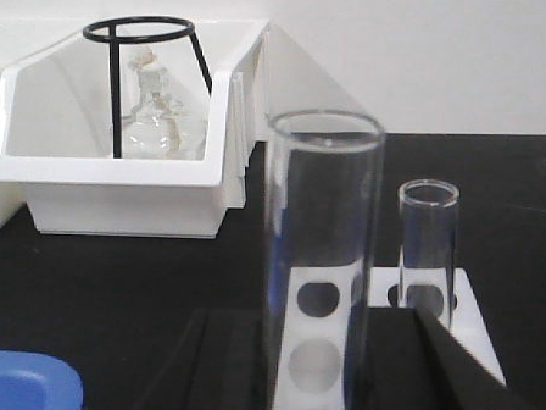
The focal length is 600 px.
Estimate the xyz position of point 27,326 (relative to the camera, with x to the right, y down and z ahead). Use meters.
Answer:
(-0.137, 0.068, 0.353)

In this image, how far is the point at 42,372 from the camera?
270mm

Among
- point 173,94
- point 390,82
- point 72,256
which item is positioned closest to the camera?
point 72,256

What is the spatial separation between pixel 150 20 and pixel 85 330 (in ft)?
0.865

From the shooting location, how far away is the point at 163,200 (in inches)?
16.22

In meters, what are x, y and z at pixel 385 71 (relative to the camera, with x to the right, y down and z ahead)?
(0.108, -0.128, 0.575)

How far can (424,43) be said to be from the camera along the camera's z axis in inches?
21.93

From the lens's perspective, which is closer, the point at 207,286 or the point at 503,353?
the point at 503,353

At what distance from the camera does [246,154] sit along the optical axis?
0.488 meters

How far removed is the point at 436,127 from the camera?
593 millimetres

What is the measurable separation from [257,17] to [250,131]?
120mm

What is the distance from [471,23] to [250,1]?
0.204 meters

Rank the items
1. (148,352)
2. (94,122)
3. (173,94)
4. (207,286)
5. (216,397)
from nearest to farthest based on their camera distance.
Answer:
1. (216,397)
2. (148,352)
3. (207,286)
4. (173,94)
5. (94,122)

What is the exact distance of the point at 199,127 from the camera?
502 mm

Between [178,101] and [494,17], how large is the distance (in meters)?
0.294

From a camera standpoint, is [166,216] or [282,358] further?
[166,216]

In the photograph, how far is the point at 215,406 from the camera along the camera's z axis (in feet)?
0.273

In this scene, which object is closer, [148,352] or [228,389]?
[228,389]

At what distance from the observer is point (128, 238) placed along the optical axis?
435mm

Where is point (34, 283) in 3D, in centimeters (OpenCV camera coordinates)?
(-14.9, 4.9, 39.2)

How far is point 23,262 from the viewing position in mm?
414

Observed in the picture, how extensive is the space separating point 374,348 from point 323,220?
22mm

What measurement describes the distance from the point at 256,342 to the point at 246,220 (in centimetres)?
35.4
